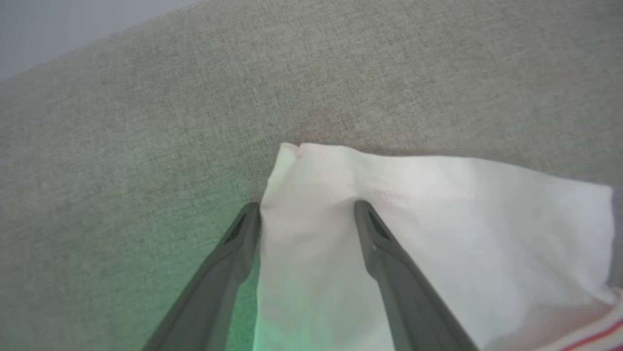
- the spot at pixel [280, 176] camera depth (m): 0.107
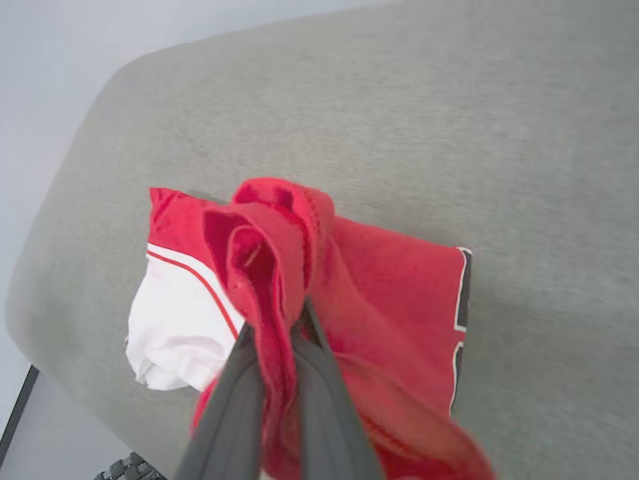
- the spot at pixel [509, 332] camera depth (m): 0.196
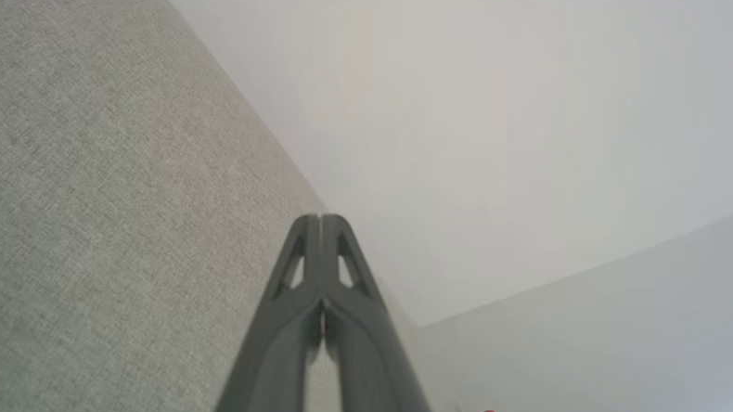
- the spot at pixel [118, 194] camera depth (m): 0.217
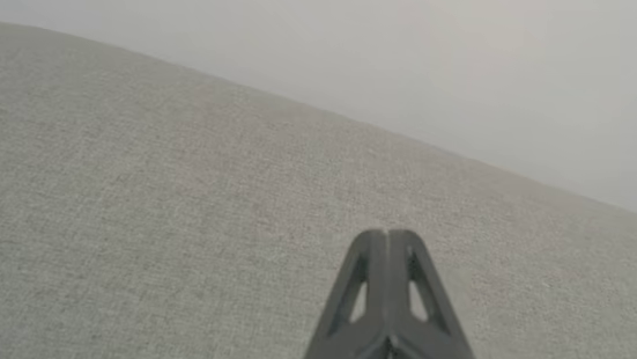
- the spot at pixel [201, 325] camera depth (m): 0.243
